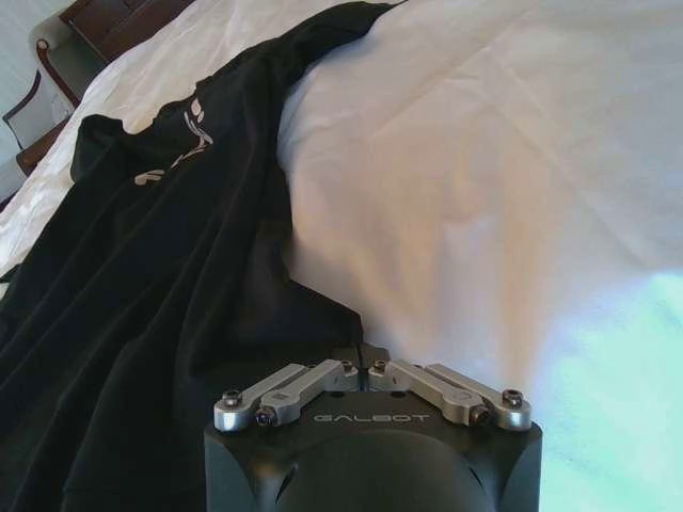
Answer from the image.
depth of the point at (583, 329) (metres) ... 0.172
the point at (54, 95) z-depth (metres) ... 2.842
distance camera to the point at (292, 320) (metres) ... 0.245
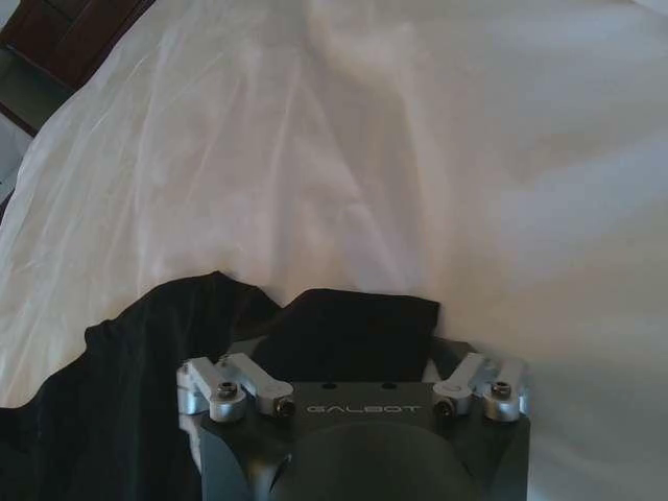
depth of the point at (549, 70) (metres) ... 0.200
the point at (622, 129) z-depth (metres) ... 0.169
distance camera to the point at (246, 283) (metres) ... 0.293
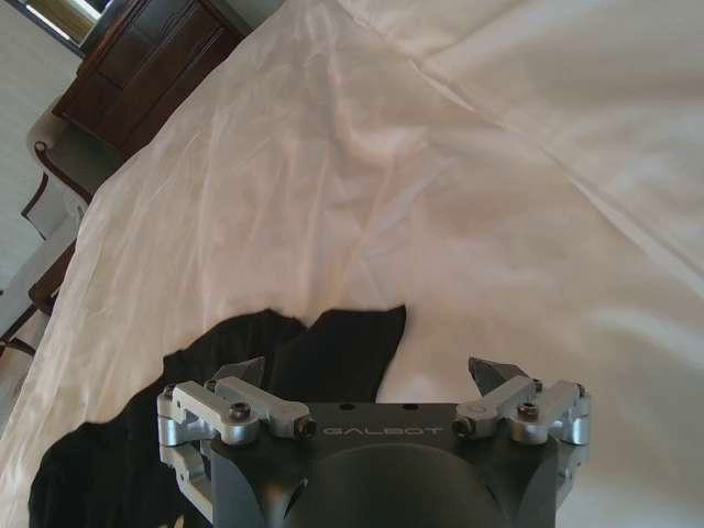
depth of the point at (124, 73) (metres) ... 2.571
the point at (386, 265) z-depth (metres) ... 0.373
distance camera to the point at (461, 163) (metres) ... 0.360
